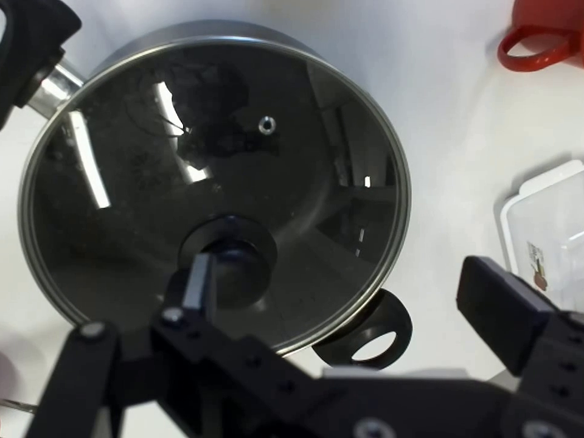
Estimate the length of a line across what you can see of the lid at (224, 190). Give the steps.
Physical size ≈ 23.6 cm
Endpoints: (30, 164), (407, 216)
Size in the image = √((407 - 30)² + (216 - 164)²) = 381 px
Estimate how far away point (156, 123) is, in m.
0.243
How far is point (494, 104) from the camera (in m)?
0.374
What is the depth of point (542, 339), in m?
0.101
